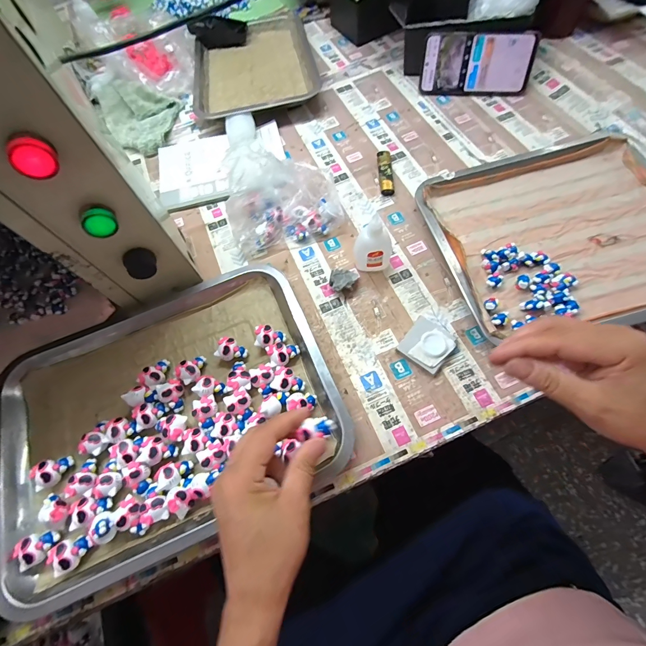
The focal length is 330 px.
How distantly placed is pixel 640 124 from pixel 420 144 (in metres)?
0.284

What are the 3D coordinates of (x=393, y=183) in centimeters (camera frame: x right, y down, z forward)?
(10.1, -19.9, 47.0)

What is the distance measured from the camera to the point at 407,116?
1.734 ft

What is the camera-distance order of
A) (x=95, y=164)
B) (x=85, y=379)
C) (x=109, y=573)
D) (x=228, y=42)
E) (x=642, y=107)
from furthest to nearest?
(x=228, y=42) > (x=642, y=107) > (x=85, y=379) > (x=109, y=573) > (x=95, y=164)

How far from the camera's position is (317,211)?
1.439 feet

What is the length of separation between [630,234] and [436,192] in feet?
0.770

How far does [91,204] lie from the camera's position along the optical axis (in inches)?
11.31

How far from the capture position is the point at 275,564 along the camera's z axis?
21.4 cm

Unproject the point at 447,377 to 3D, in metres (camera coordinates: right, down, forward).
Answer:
(0.135, 0.059, 0.358)

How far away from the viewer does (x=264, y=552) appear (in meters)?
0.213

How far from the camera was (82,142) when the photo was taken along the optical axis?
0.814 feet

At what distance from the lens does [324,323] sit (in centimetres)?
39.3

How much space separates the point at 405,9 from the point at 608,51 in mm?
314

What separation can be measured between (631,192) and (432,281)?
288mm

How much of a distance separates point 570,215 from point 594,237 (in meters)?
0.040

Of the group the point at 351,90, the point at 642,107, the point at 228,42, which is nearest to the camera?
the point at 642,107

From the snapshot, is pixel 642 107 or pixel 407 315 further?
pixel 642 107

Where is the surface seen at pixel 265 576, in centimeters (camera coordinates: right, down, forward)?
(-3.6, 16.0, 20.9)

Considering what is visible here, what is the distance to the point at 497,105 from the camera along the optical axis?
1.694 ft

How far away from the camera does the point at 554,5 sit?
493mm

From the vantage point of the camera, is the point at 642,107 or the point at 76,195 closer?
the point at 76,195

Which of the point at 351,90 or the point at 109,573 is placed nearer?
the point at 109,573

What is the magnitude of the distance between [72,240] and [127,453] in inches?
8.33
